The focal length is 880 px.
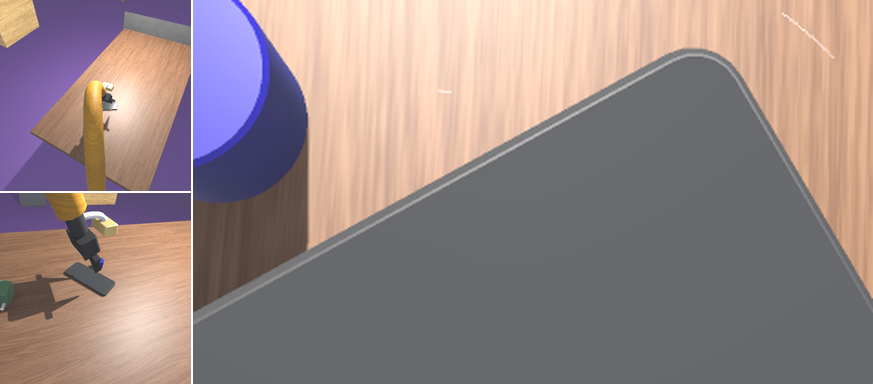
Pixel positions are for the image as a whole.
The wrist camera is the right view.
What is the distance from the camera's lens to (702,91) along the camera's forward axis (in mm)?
152

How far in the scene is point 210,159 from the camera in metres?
0.124

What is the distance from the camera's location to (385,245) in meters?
0.144

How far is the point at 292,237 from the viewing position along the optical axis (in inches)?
5.97

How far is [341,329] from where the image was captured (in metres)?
0.141

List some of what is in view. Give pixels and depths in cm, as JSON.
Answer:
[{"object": "phone", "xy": [472, 383], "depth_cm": 14.1}]

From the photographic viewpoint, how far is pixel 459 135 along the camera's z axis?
15.6 centimetres

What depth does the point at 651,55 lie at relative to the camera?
161mm
